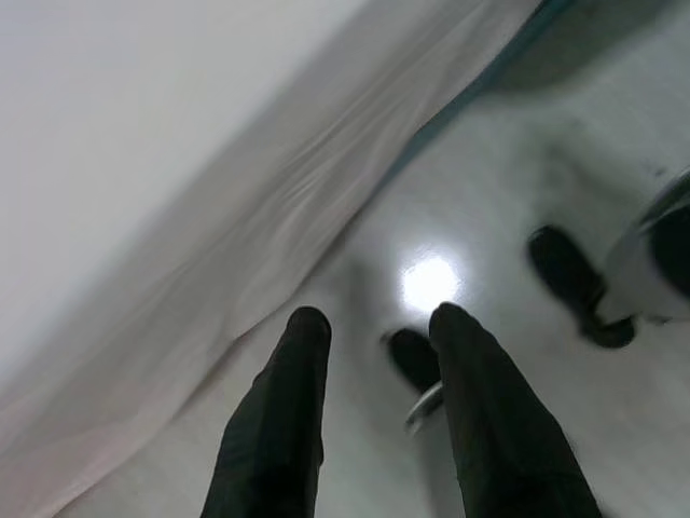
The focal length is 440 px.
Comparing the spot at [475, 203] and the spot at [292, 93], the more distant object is the spot at [475, 203].
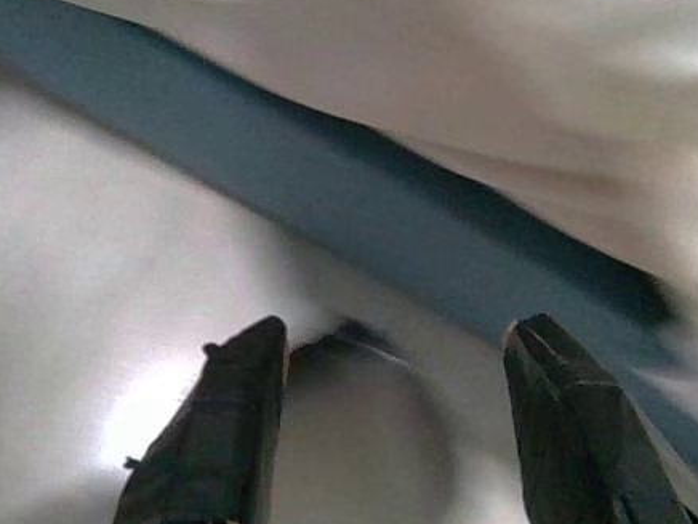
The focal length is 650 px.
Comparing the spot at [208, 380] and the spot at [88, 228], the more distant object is the spot at [88, 228].
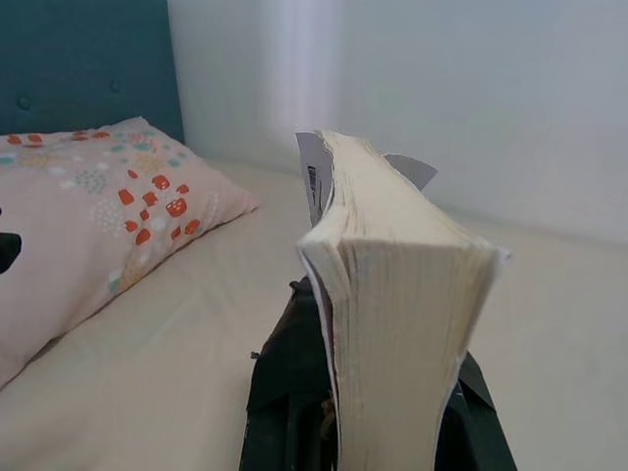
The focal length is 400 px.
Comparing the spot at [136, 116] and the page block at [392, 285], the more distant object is the spot at [136, 116].
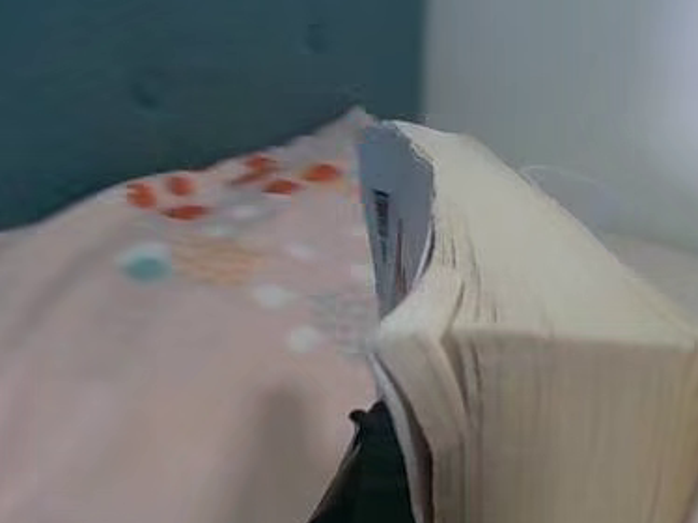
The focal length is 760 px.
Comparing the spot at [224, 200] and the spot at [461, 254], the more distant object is the spot at [224, 200].
